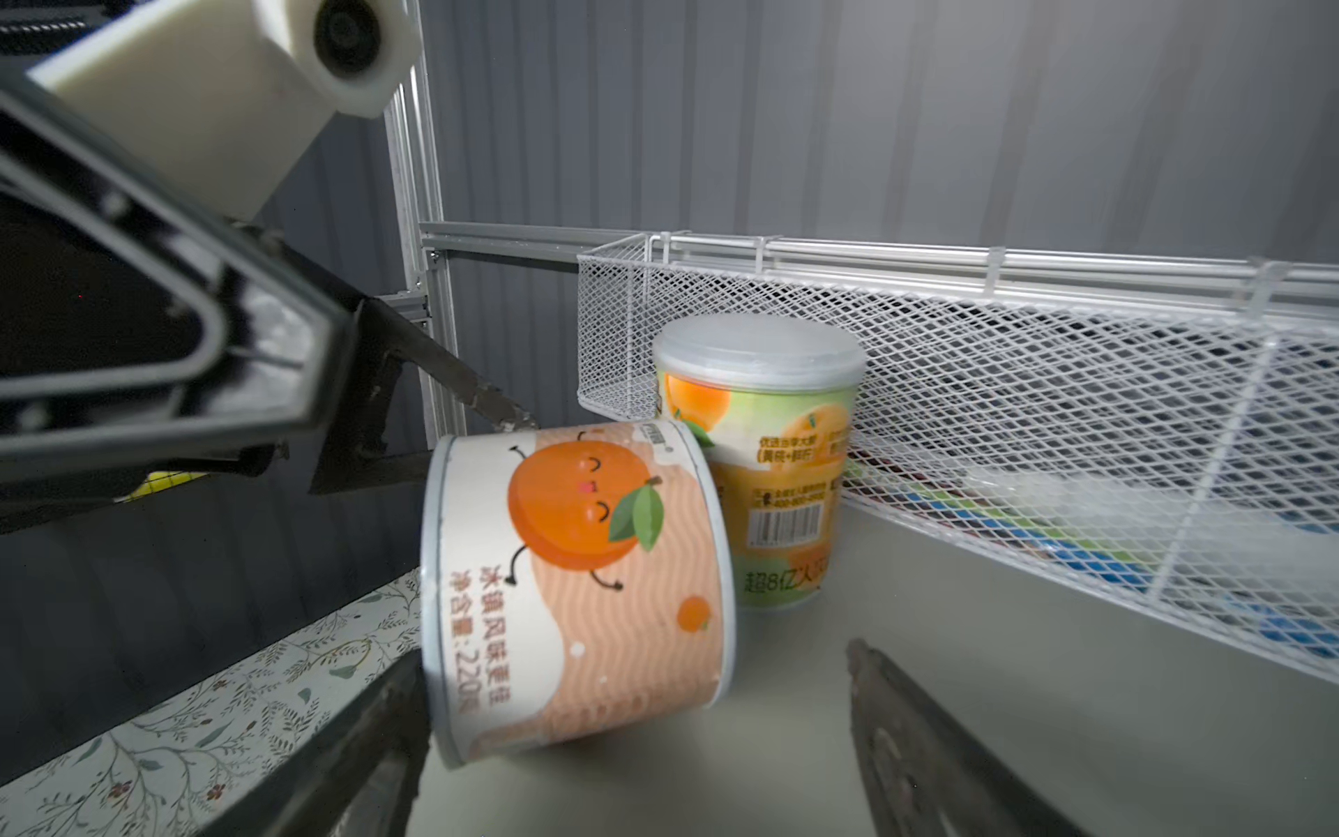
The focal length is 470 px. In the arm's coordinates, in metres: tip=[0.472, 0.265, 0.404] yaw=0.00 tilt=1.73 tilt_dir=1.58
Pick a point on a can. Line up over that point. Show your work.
Can: at (579, 579)
Going straight down, the gripper lands at: (639, 676)
Gap right in the image ≈ -0.013 m
Gap up in the image ≈ 0.006 m
Image right, in the arm's axes = (cos(yaw), sin(yaw)) = (cos(0.00), sin(0.00)) = (1.000, 0.000)
Image up, in the arm's axes = (-sin(yaw), cos(yaw)) = (0.000, 1.000)
Move = gap right × image right + gap up × image up = -0.013 × (1.000, 0.000) + 0.006 × (0.000, 1.000) = (-0.013, 0.006) m
New position = tip + move = (0.472, 0.265) + (-0.013, 0.006) = (0.459, 0.271) m
Distance to move = √((-0.013)² + 0.006²) = 0.014 m
Lined up before moving (within 0.02 m)? 0.014 < 0.02, so yes
